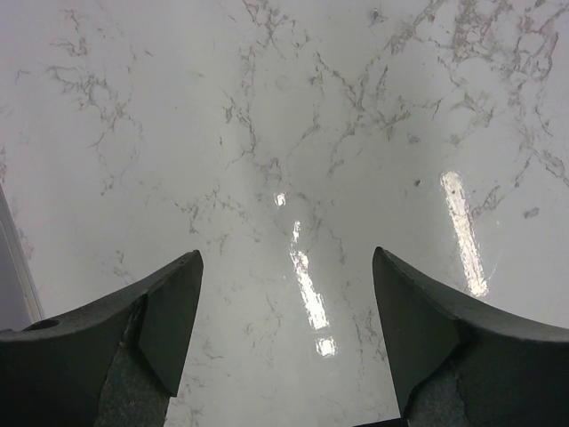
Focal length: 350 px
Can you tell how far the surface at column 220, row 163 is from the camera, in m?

0.284

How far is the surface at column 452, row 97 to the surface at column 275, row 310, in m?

0.216

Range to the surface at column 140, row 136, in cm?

29.0

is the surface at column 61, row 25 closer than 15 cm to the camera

no

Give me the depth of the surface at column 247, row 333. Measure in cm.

29.5

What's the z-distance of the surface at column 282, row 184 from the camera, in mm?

279

